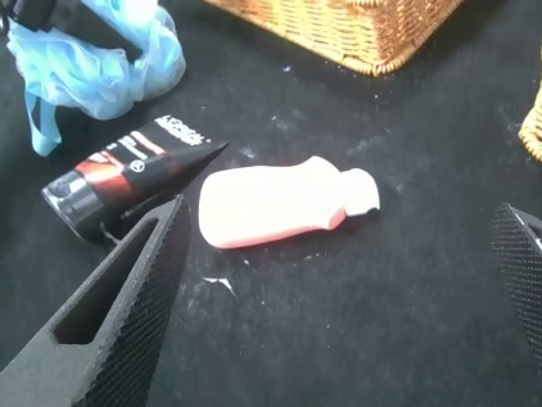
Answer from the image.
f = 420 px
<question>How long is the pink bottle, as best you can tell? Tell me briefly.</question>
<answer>119 millimeters, roughly.</answer>
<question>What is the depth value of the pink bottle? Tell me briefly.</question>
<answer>264 millimeters, roughly.</answer>
